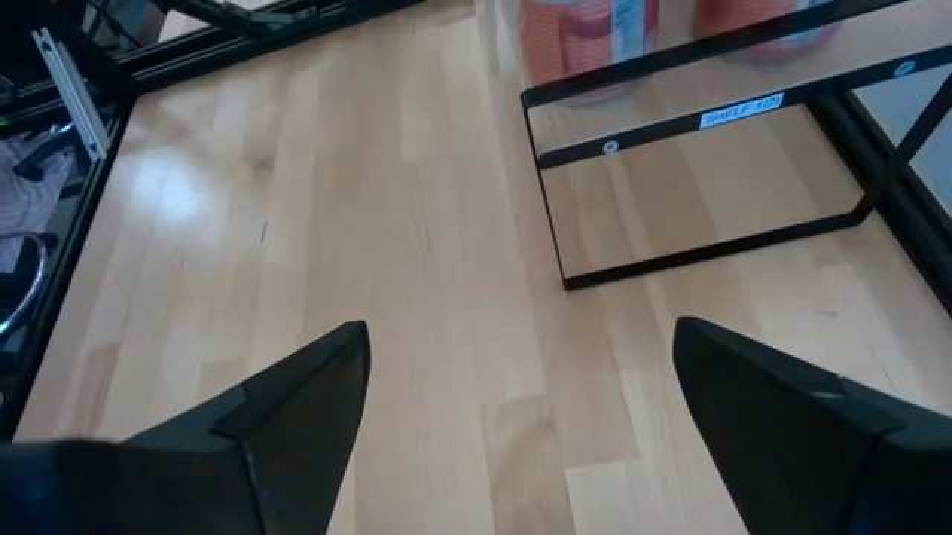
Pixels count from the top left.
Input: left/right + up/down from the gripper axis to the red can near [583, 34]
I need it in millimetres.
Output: Right 35 mm, up 76 mm.
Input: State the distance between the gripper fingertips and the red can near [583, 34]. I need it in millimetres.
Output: 153 mm.
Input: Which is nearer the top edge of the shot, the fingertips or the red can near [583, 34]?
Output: The red can near [583, 34].
